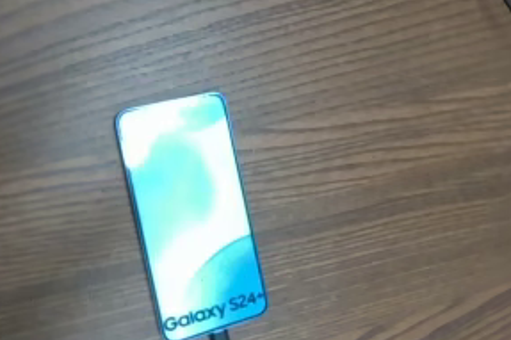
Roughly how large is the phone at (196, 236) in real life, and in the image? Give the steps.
Actual size ≈ 15.7 cm
Opposite edges: (168, 102), (216, 330)
Size in the image = √((216 − 168)² + (330 − 102)²) = 233 px
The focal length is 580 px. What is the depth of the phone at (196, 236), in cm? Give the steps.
Depth = focal length × actual size ÷ size in the image = 580 × 15.7 ÷ 233 = 39.1 cm
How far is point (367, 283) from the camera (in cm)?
43.9
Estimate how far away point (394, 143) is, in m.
0.454
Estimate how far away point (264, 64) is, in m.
0.422
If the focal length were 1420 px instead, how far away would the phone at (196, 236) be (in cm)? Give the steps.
Depth = focal length × actual size ÷ size in the image = 1420 × 15.7 ÷ 233 = 95.7 cm
